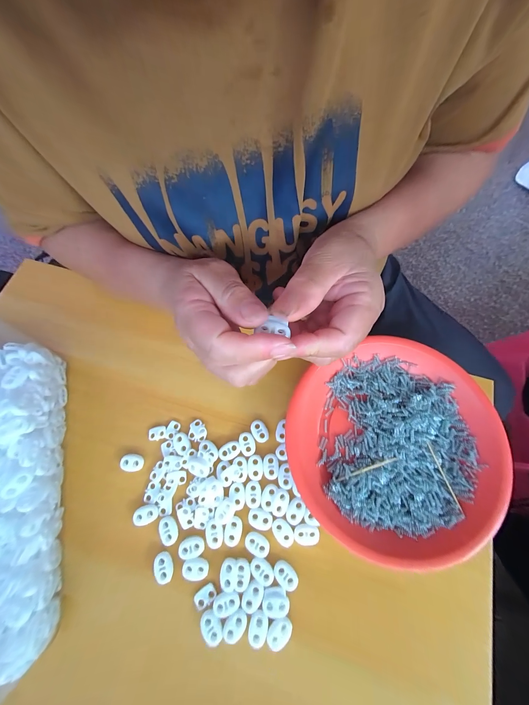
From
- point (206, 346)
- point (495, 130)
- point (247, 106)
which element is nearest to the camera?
point (206, 346)

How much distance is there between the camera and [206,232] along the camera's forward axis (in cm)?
19.6

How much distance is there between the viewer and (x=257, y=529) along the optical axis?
0.222 meters

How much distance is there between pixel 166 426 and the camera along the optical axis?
0.255 m

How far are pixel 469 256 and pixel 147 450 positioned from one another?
1.268 m

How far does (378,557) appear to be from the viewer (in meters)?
0.196

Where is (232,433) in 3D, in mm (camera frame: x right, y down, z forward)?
(-33, 83, 252)

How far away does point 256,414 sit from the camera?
25.7cm

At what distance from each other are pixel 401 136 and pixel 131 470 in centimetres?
35.6

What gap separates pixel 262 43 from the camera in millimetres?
137

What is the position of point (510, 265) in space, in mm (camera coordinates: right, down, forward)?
(953, -337, 953)

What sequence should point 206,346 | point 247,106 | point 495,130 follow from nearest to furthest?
point 206,346, point 247,106, point 495,130

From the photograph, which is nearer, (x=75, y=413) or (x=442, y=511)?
(x=442, y=511)

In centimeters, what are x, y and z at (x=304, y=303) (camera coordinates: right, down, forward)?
(2.3, -2.8, 14.1)

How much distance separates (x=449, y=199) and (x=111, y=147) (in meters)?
0.282

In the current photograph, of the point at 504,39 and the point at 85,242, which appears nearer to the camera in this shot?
the point at 504,39

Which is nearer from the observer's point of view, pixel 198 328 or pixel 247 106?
pixel 198 328

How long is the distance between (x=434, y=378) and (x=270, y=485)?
0.647 feet

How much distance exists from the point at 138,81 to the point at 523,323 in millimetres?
1244

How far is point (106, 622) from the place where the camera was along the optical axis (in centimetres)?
22.8

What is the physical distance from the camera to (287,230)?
19.3 centimetres

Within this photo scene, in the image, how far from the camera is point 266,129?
0.533 feet

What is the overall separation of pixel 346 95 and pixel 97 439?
346 mm
